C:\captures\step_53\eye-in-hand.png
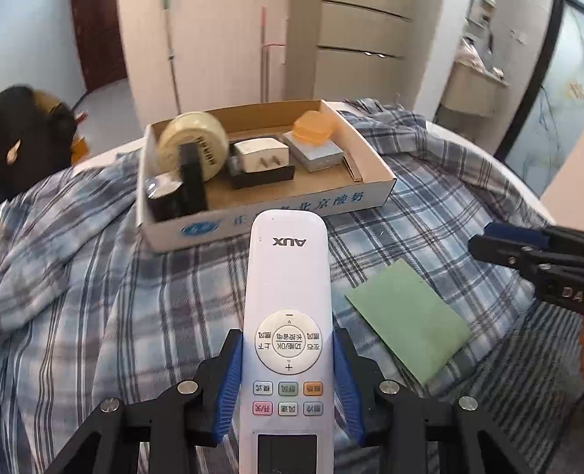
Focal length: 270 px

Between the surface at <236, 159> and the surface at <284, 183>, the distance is 58 mm.
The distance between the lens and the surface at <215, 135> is 239 mm.
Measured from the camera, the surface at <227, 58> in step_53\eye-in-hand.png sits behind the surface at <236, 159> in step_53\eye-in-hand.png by 1015 mm.
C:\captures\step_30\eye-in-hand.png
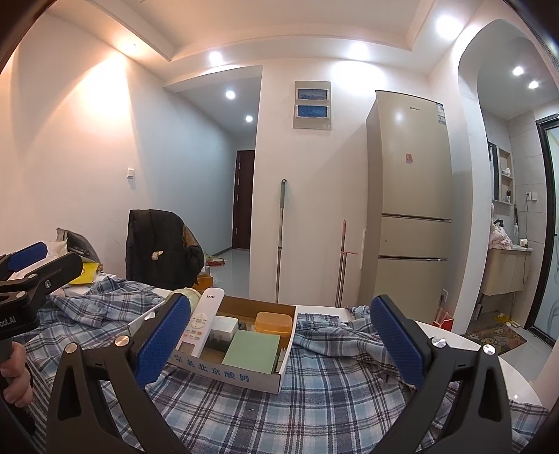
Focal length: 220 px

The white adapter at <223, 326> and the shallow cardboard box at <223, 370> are 93 mm apart.
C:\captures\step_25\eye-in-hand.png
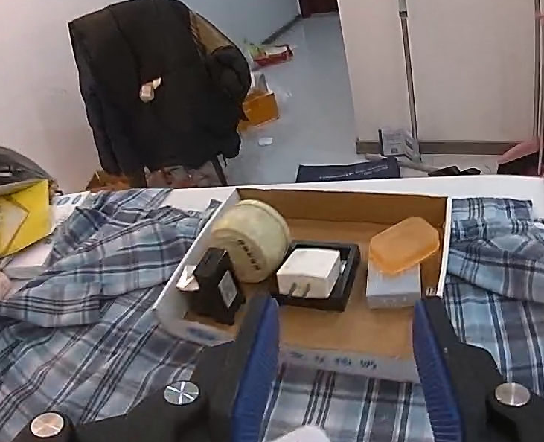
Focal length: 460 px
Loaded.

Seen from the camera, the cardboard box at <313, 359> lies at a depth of 344 mm.
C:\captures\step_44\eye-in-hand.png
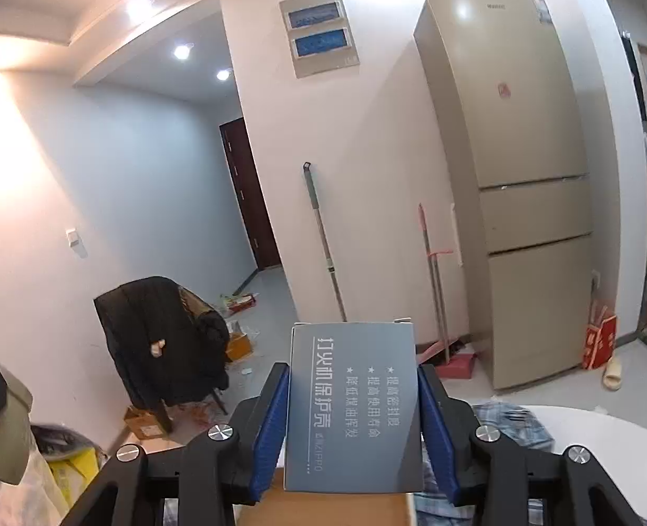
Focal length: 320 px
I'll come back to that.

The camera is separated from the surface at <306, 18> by 1329 mm.
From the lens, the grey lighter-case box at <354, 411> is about 98 mm away.
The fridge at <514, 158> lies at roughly 978 mm from the camera.
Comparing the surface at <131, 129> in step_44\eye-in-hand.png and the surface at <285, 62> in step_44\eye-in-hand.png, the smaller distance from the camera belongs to the surface at <285, 62> in step_44\eye-in-hand.png.
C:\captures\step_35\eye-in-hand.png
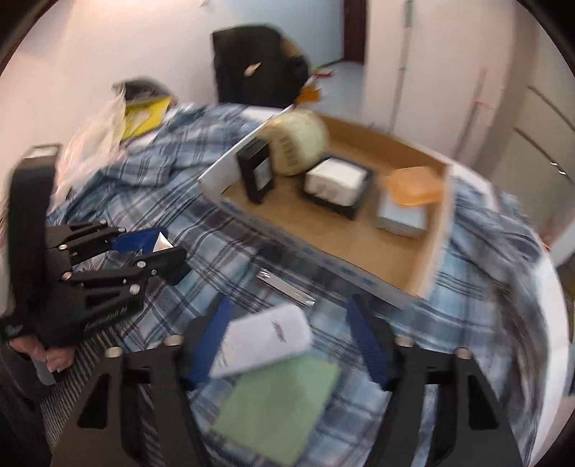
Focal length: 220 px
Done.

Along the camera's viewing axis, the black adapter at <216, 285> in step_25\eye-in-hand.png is 388 mm out.
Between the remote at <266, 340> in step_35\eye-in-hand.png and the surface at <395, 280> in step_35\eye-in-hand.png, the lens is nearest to the remote at <266, 340> in step_35\eye-in-hand.png.
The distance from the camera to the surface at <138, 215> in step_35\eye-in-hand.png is 254 mm.
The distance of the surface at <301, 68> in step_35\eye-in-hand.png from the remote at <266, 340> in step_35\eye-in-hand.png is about 1426 mm.
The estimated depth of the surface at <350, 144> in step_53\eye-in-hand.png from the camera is 312 mm.
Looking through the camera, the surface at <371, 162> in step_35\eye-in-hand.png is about 263 mm away.
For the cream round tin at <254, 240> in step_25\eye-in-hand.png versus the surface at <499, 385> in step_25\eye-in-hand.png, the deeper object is the cream round tin at <254, 240> in step_25\eye-in-hand.png.
